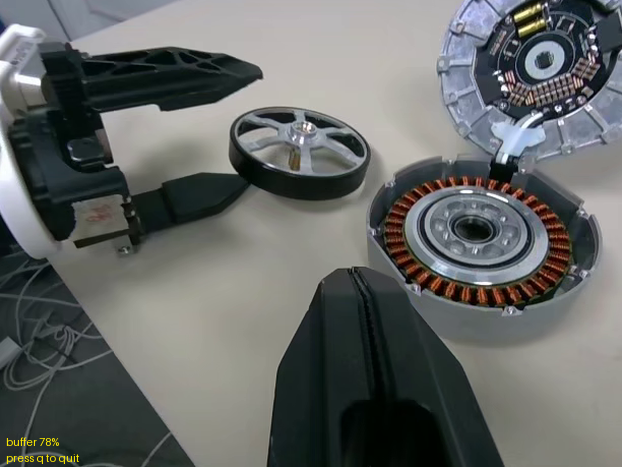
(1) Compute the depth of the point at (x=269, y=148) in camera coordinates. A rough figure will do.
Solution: ~0.24 m.
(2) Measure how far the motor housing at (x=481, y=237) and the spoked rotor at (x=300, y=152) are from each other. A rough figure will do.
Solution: ~0.11 m.
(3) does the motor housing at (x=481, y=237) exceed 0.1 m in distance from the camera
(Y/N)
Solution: Y.
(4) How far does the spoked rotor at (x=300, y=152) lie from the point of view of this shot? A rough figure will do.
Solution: ~0.23 m.
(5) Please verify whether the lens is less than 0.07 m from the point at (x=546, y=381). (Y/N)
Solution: N.
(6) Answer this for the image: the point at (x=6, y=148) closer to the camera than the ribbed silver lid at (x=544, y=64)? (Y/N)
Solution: Y.
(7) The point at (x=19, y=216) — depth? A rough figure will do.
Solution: ~0.14 m.
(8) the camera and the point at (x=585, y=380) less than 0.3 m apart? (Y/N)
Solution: Y.
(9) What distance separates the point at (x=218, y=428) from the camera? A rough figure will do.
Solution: ~0.15 m.
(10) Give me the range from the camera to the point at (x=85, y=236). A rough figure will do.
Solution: ~0.17 m.
